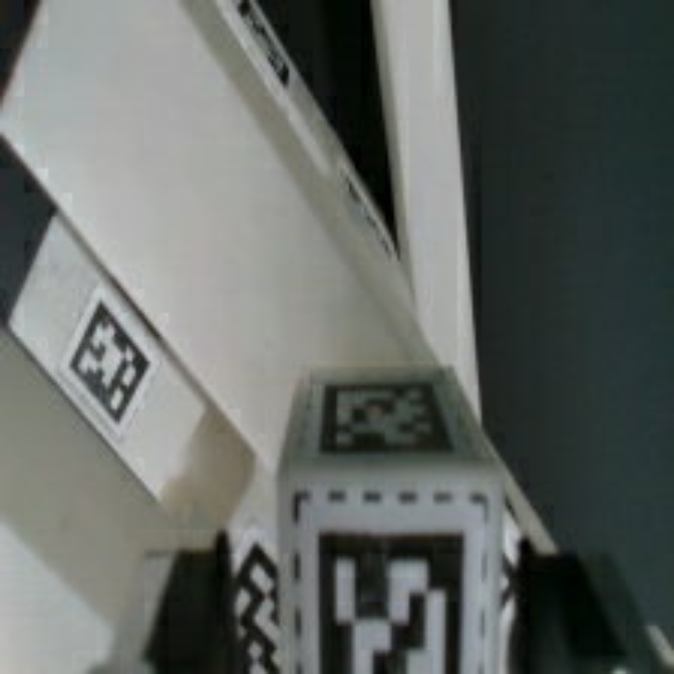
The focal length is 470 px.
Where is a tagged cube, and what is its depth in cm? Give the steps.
Pixel: (392, 503)
Endpoints: (281, 520), (500, 520)
Apparent size = 500 - 281 = 219 px
Real size ≈ 2.9 cm
Depth = focal length * real size / apparent size = 470 * 2.9 / 219 = 6.2 cm
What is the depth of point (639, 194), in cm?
20.0
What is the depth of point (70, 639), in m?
0.107
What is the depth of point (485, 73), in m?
0.184
